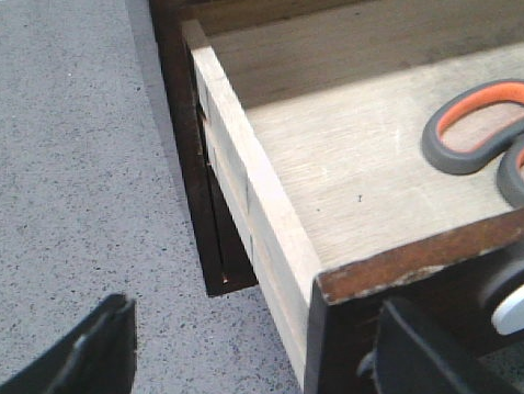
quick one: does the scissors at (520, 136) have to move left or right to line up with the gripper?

left

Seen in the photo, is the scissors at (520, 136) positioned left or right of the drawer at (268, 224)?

right

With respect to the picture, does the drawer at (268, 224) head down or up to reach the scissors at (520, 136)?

up

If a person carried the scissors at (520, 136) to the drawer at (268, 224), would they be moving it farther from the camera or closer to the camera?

closer

